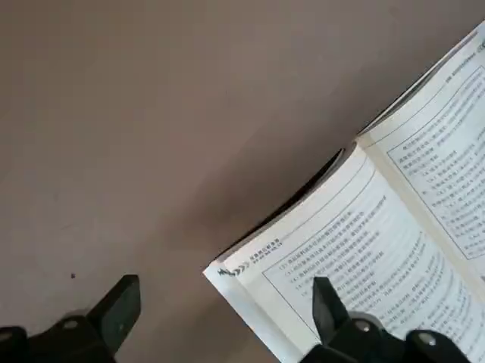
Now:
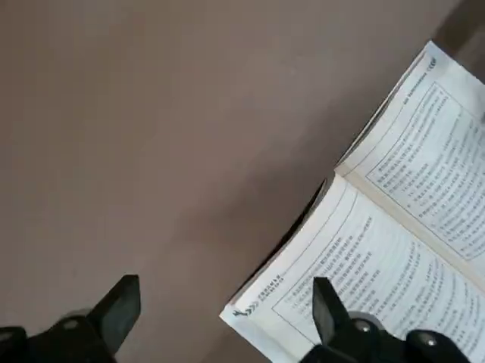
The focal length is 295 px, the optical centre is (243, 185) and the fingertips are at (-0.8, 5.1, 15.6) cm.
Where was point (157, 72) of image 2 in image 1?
out of view
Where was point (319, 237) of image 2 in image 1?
[328, 207]
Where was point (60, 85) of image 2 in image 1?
out of view
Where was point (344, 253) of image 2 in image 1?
[351, 227]
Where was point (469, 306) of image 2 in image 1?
[461, 304]
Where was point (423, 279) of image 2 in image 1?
[424, 270]
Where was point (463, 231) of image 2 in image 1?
[472, 229]
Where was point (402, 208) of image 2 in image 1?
[416, 194]
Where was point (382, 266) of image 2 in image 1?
[386, 249]
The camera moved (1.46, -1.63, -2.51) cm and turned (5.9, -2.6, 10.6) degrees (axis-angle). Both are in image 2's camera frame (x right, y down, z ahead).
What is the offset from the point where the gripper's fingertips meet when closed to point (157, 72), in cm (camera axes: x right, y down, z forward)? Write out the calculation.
Same point in image 1: out of view, so can't triangulate
Depth ≈ 26.6 cm
Right of the camera ≈ -7.9 cm
Down from the camera ≈ -10.3 cm
Offset = (right, down, depth) − fingertips = (-7.9, -10.3, 26.6) − (-0.8, 5.1, 15.6) = (-7.1, -15.4, 11.0) cm
Would the fingertips close on that exact spot? no
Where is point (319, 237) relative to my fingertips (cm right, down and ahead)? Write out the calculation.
Same point in image 1: (328, 207)
Lens distortion: small
Without the rotation = (328, 207) rotated by (-5.9, 2.6, -10.6) degrees = (349, 220)
Parallax in x = 349 − 319 = 30 px
Pixels from centre = 349 − 243 = 106 px
Depth = (focal length × move right − pixels from centre × move ahead) ÷ parallax = (295 × 1.46 − 106 × (-2.51)) ÷ 30 = (430.7 − (-266.06)) ÷ 30 = 696.76 ÷ 30 = 23.2 cm
Right of the camera = (x − centre x) × depth ÷ focal length = (319 − 243) × 23.2 ÷ 295 = 6.0 cm
Down from the camera = (y − centre y) × depth ÷ focal length = (237 − 185) × 23.2 ÷ 295 = 4.1 cm
Offset = (right, down, depth) − fingertips = (6.0, 4.1, 23.2) − (-0.8, 5.1, 15.6) = (6.8, -1.0, 7.6) cm
Would the fingertips close on that exact spot? no
